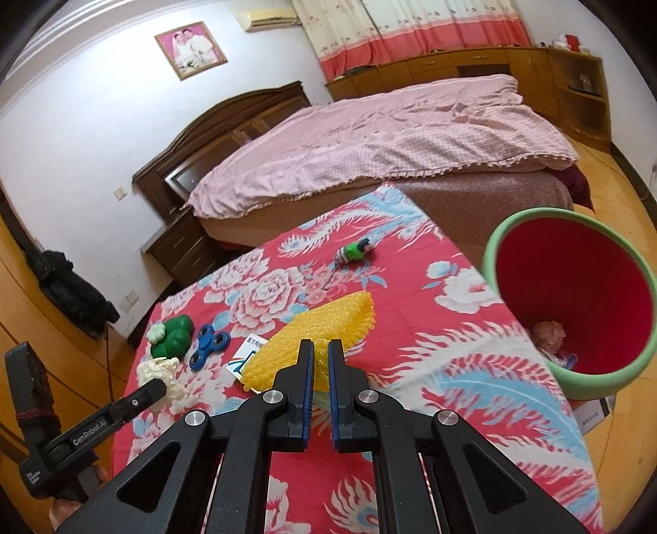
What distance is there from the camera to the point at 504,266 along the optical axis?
0.254 metres

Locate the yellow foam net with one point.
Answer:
(294, 335)

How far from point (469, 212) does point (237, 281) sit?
52.7cm

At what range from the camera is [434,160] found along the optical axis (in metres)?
0.543

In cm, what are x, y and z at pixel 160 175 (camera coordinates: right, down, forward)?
(-125.5, -81.7, 153.8)

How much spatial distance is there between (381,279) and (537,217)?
0.230 metres

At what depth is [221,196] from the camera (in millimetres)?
1310

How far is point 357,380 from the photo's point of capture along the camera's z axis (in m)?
0.093

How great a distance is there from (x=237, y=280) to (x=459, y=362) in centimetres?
33.7

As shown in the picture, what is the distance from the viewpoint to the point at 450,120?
621 millimetres

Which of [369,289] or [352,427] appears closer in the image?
[352,427]

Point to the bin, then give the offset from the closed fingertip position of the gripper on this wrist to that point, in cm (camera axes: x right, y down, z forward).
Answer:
[530,224], offset (26.2, -10.9, 10.8)

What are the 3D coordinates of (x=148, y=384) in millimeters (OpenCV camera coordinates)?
(-152, 90, 169)

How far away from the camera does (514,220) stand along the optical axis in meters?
0.235

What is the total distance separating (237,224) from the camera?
4.112ft

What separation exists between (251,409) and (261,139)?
2149 millimetres

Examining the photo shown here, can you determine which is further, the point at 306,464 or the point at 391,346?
the point at 391,346

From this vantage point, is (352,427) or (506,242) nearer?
(352,427)

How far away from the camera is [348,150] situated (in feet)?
2.488
